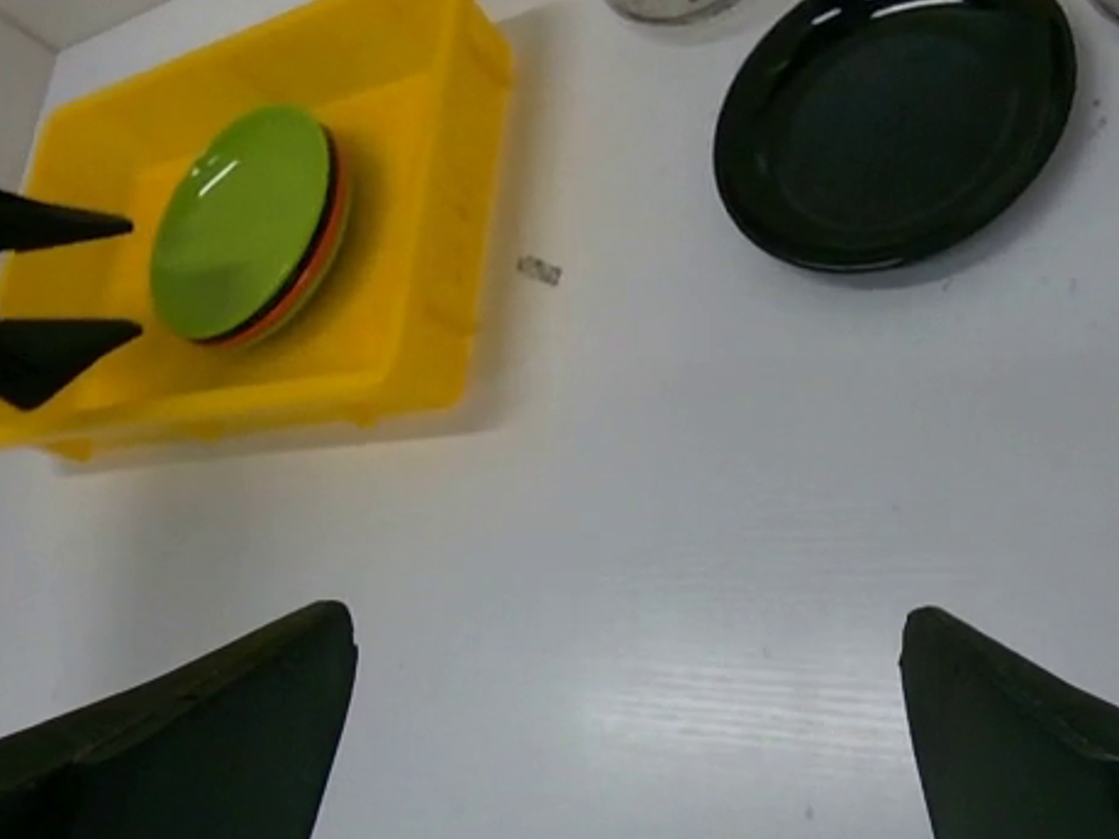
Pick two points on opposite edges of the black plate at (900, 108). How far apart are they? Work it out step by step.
Real size: about 14.9 cm
Edge pixels: (722, 198), (1069, 25)
Size in pixels = sqrt((1069 - 722)^2 + (198 - 25)^2) = 388 px
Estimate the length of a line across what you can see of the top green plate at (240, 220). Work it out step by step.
Real size: about 14.6 cm
Edge pixels: (171, 325), (310, 116)
Size in pixels = sqrt((310 - 171)^2 + (325 - 116)^2) = 251 px
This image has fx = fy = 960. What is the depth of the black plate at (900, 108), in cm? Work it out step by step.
Distance = focal length * real size / size in pixels = 960 * 14.9 / 388 = 36.9 cm
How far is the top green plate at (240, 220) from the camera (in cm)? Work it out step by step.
Distance = focal length * real size / size in pixels = 960 * 14.6 / 251 = 55.8 cm
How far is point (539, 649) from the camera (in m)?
0.419
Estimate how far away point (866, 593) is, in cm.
35.7
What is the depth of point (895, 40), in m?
0.408
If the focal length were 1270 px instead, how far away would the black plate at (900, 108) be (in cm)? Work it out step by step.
Distance = focal length * real size / size in pixels = 1270 * 14.9 / 388 = 48.8 cm
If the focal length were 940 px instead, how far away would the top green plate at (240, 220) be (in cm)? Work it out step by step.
Distance = focal length * real size / size in pixels = 940 * 14.6 / 251 = 54.7 cm
